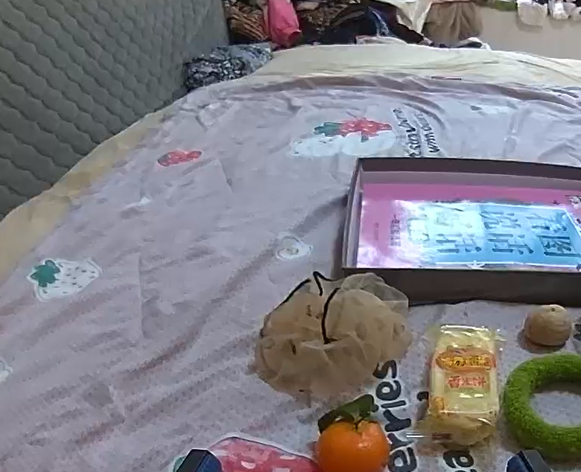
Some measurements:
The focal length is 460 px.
- If I'm looking through this camera, how far away is the surface at (387, 453) (mm)?
- Roughly 213 mm
- Report the depth value at the orange at pixel (352, 450). Report lengths in mm.
- Roughly 208 mm
- What is the depth value of the surface at (154, 339) (mm)?
- Roughly 331 mm
- The shallow dark box at pixel (556, 286) — depth (mm)?
- Roughly 306 mm
- the depth at the yellow snack pack at pixel (464, 384) (mm)?
- Roughly 230 mm
- whether the surface at (526, 141) is farther from the viewer than the surface at (268, 403)
True or false?
- True
